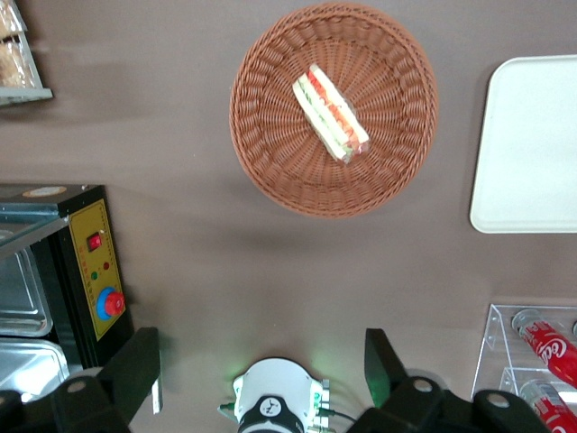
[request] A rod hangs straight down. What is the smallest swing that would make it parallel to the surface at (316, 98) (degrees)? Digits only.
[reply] 44
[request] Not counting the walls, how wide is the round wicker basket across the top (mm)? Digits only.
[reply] 272
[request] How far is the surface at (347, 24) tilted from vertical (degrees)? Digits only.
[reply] 27
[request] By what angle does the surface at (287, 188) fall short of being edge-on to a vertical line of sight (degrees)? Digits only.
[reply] 32
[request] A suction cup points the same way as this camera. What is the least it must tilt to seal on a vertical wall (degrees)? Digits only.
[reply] 70
